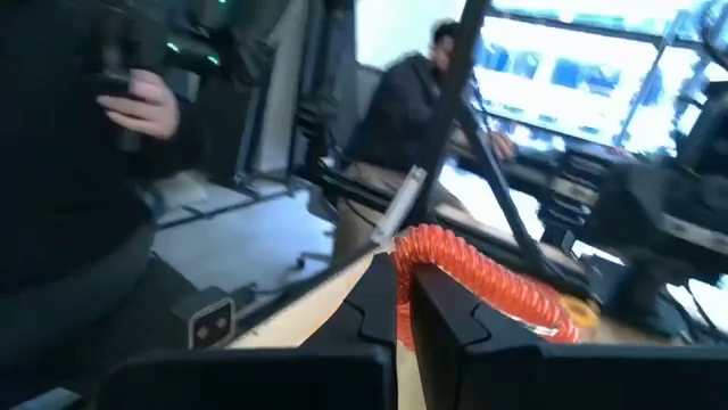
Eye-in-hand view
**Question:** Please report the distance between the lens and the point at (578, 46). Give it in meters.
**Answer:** 2.948 m

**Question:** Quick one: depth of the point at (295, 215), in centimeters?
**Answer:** 258.8 cm

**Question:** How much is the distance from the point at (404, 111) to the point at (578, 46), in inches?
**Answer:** 93.9 in

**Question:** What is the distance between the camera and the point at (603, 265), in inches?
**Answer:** 25.1 in

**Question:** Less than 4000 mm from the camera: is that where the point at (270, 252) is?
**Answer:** Yep

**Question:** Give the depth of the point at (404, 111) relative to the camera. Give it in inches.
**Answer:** 54.4 in

